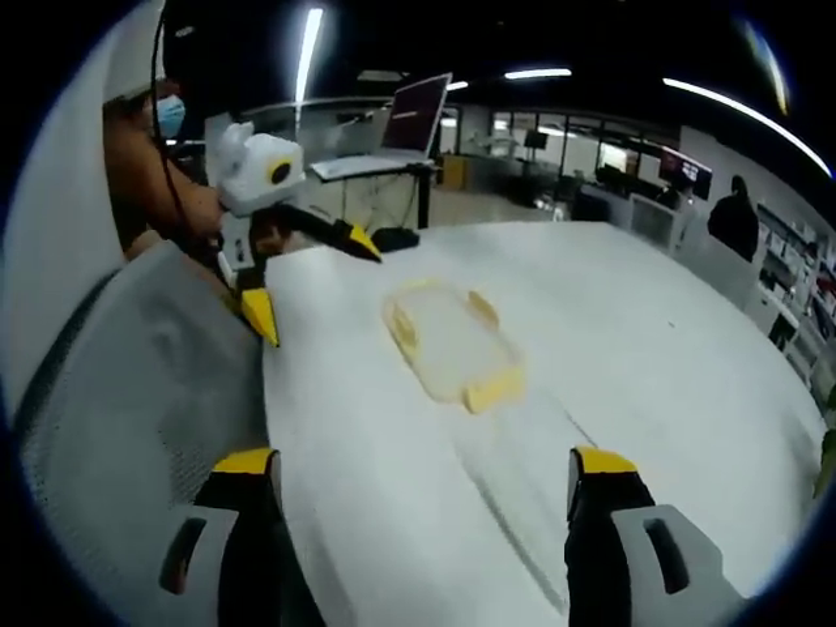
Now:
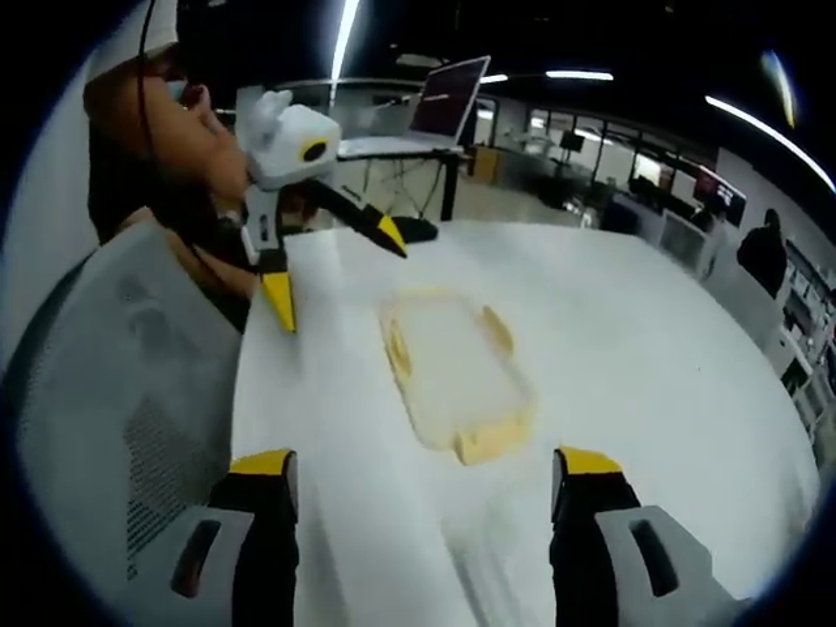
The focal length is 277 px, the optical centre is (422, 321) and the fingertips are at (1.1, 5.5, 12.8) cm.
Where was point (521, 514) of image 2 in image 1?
[527, 446]
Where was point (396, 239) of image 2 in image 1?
[371, 248]
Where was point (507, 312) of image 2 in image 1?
[491, 296]
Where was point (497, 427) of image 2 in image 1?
[496, 382]
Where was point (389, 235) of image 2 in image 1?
[365, 245]
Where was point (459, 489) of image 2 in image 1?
[469, 431]
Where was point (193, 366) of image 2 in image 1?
[221, 368]
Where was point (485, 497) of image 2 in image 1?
[493, 436]
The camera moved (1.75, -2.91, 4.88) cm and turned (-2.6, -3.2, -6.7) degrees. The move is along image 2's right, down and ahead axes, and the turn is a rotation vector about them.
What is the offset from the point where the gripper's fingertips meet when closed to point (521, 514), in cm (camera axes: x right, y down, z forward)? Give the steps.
Same point in image 1: (527, 446)
Lens distortion: too large to triangulate
Depth by eye ~ 14.8 cm
Right of the camera ~ 6.9 cm
Down from the camera ~ 13.3 cm
From the fingertips = (right, down, depth) - fingertips = (6.9, 13.3, 14.8) - (1.1, 5.5, 12.8) = (5.8, 7.8, 2.0) cm
Would closing now pinch that exact spot? no
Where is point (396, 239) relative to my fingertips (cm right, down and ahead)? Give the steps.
Same point in image 1: (371, 248)
Lens distortion: small
Corrected for the turn = (371, 248) rotated by (2.6, 3.2, 6.7) degrees = (396, 230)
Disparity in y = 230 - 239 = -9 px, too small to triangulate
Depth by eye ~ 27.8 cm
Right of the camera ~ -2.7 cm
Down from the camera ~ -8.5 cm
From the fingertips = (right, down, depth) - fingertips = (-2.7, -8.5, 27.8) - (1.1, 5.5, 12.8) = (-3.8, -14.0, 15.0) cm
Would closing now pinch that exact spot? no
